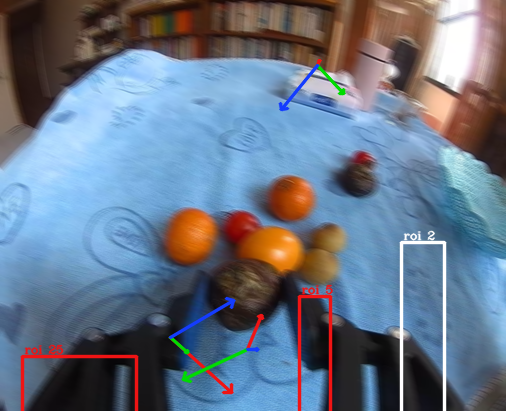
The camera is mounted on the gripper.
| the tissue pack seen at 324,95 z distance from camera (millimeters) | 346 |
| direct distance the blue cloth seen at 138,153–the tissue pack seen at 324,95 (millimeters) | 306 |
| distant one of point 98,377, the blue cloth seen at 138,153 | blue cloth seen at 138,153 |
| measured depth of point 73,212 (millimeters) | 165 |
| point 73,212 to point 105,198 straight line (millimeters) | 37 |
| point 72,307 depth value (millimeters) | 109 |
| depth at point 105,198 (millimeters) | 185 |
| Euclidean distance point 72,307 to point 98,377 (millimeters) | 108 |
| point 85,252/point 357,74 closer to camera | point 85,252 |
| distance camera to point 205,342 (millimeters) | 114 |
